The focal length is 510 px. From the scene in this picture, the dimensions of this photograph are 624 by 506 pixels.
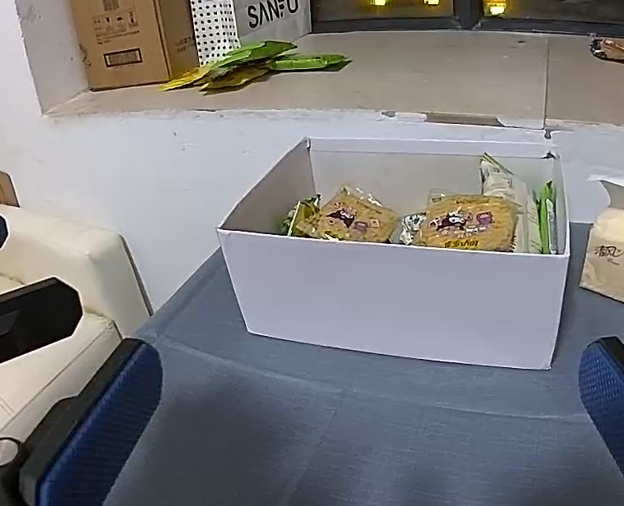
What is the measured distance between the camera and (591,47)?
72.4cm

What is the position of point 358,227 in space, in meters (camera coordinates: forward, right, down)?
(0.489, 0.045, -0.024)

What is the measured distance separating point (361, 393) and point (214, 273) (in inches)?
9.74

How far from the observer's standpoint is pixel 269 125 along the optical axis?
26.03 inches

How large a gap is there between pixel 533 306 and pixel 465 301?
51mm

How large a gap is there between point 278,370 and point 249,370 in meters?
0.026

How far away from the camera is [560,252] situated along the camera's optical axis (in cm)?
35.7

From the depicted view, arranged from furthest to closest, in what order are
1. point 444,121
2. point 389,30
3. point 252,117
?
1. point 389,30
2. point 252,117
3. point 444,121

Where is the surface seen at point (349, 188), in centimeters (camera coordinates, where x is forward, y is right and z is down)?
(53.3, 4.0, -6.8)

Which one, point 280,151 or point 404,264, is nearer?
point 404,264

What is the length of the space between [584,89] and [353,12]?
26.21 inches

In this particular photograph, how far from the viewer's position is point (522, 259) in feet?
1.072

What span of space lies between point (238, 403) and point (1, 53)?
0.897m

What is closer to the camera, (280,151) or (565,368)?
(565,368)

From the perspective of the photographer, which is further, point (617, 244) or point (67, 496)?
point (617, 244)

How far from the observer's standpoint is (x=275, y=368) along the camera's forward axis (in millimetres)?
440

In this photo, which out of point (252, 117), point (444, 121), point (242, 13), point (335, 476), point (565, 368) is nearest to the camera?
point (335, 476)

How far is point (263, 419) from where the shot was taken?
394 mm

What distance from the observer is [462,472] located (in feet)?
1.062

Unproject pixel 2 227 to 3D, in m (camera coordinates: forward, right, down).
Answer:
(0.213, -0.151, -0.008)

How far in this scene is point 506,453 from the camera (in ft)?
1.075

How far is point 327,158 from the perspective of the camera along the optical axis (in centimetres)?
57.2

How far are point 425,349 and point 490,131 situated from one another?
0.273m
